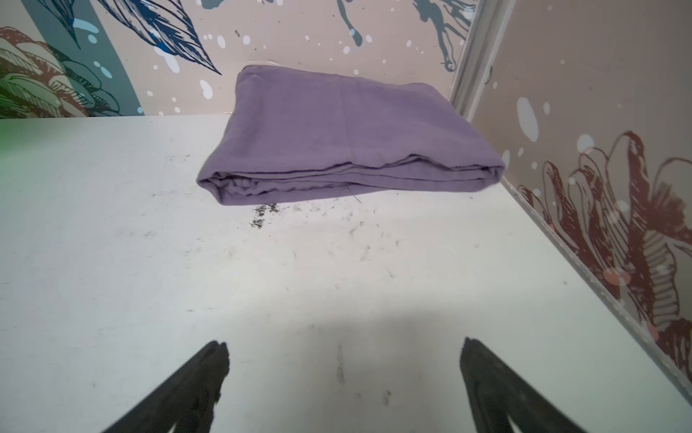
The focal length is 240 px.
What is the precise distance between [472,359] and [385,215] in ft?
0.586

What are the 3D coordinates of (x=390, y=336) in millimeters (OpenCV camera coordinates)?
(33, 83, 175)

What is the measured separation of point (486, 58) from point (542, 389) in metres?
0.435

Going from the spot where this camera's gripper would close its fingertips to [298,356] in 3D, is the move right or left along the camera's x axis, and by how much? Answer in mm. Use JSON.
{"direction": "left", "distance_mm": 30}

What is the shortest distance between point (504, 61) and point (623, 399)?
0.399m

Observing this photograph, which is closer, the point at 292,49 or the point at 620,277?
the point at 620,277

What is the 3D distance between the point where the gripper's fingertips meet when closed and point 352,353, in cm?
8.3

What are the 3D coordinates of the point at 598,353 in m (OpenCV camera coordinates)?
(0.180, 0.093, 0.172)

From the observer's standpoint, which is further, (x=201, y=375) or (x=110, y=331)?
(x=110, y=331)

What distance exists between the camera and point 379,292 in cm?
19.7

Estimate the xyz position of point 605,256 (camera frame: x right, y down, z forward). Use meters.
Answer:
(0.273, 0.042, 0.255)

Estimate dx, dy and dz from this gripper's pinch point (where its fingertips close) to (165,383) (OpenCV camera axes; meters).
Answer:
(-0.050, -0.005, -0.025)

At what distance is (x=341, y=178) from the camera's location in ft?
0.861

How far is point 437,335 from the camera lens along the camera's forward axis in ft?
0.579

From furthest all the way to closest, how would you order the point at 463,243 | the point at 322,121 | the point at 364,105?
the point at 364,105, the point at 322,121, the point at 463,243

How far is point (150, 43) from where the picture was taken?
0.368m

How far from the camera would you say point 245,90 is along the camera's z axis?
337mm

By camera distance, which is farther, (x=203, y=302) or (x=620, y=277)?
(x=620, y=277)

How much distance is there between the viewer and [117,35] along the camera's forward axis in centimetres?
35.7

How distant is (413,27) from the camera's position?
1.294 ft

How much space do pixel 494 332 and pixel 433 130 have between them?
0.711 feet

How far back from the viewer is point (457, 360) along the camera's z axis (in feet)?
0.545

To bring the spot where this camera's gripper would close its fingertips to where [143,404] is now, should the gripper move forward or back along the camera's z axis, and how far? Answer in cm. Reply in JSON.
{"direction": "back", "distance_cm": 3.1}

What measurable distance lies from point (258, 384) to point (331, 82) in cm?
37.0

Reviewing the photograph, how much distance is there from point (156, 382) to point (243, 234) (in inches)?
4.58

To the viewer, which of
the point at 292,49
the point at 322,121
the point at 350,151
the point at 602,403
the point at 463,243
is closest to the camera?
the point at 602,403

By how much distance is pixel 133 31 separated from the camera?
0.356 meters
